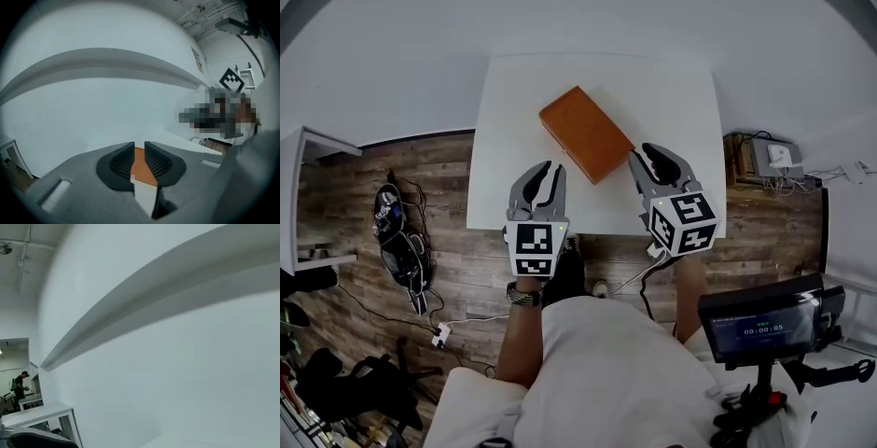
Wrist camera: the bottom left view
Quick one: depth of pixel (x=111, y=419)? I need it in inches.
38.1
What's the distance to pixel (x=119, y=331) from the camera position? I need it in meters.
0.883
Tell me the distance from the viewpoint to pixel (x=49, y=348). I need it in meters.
1.719
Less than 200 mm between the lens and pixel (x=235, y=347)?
No.
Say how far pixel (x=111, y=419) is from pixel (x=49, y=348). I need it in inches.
48.4
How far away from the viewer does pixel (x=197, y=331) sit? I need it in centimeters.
51.4
